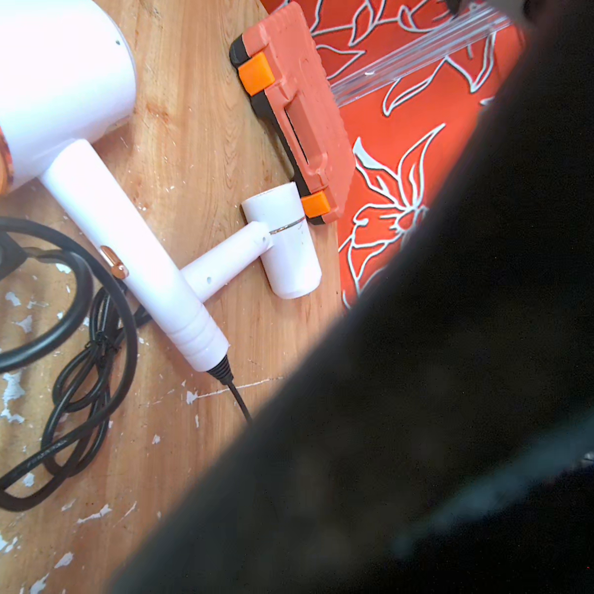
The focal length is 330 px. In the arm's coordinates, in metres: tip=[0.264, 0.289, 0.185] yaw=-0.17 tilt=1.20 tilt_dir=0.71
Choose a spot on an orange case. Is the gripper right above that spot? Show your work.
Orange case: pixel (272, 54)
Spot straight below the gripper: (10, 446)
Offset right in the picture ~ 0.150 m
Offset up in the picture ~ 0.391 m
Picture right, in the arm's axes = (cos(yaw), sin(yaw)) = (cos(-0.17), sin(-0.17)) = (0.986, -0.169)
Picture up, in the arm's axes = (-sin(yaw), cos(yaw)) = (0.169, 0.986)
Move = offset right * picture right + offset up * picture up = 0.150 * (0.986, -0.169) + 0.391 * (0.169, 0.986) = (0.214, 0.360) m
New position = tip + move = (0.264, 0.289) + (0.214, 0.360) = (0.478, 0.649) m
Length of the move = sqrt(0.214**2 + 0.360**2) = 0.419 m
Lined up (within 0.02 m)? 0.419 >= 0.02, so no
